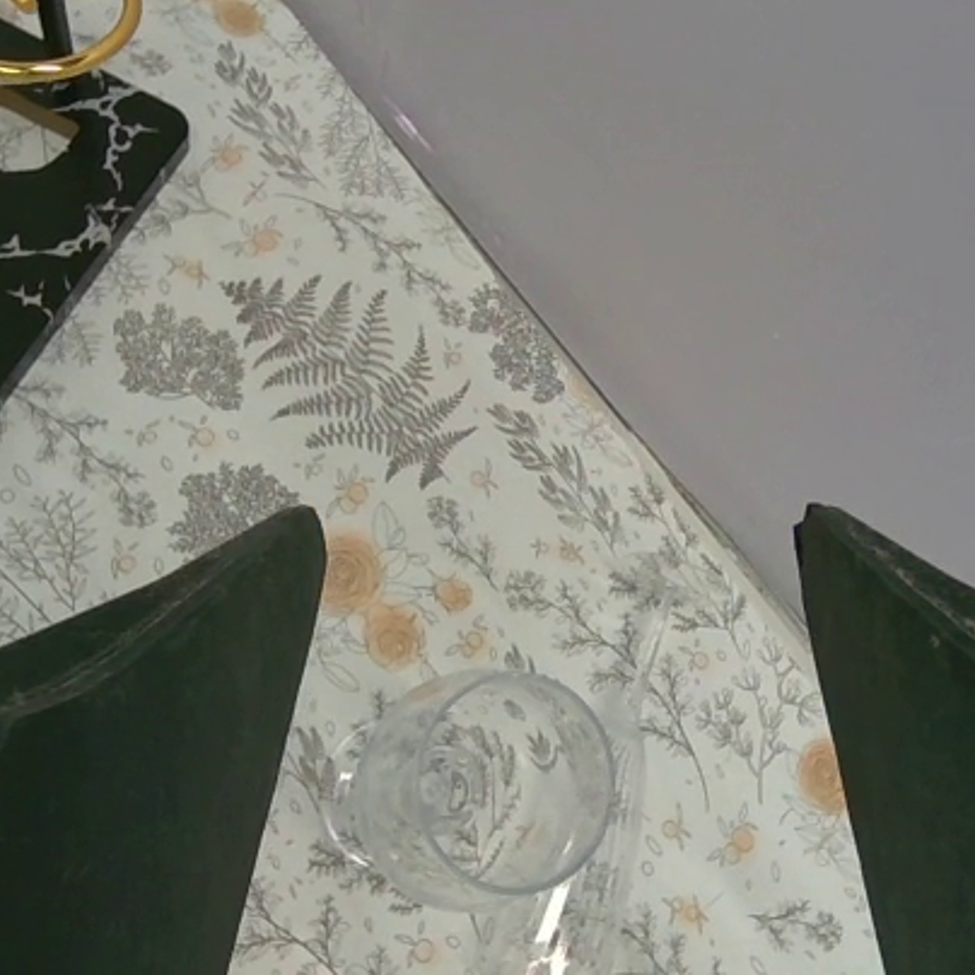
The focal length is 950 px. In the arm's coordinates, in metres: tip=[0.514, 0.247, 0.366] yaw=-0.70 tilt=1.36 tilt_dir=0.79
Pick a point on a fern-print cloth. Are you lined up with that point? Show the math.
Fern-print cloth: at (295, 336)
Going straight down, the gripper lands at: (298, 763)
Offset right in the image ~ -0.031 m
Offset up in the image ~ 0.217 m
Image right, in the arm's axes = (cos(yaw), sin(yaw)) = (cos(-0.70), sin(-0.70)) = (0.765, -0.644)
Image up, in the arm's axes = (-sin(yaw), cos(yaw)) = (0.644, 0.765)
Move = offset right * image right + offset up * image up = -0.031 * (0.765, -0.644) + 0.217 * (0.644, 0.765) = (0.116, 0.186) m
Goal = tip + move = (0.514, 0.247) + (0.116, 0.186) = (0.630, 0.433) m
Length of the move = sqrt(0.116**2 + 0.186**2) = 0.219 m
Lined up (within 0.02 m)? 0.219 >= 0.02, so no
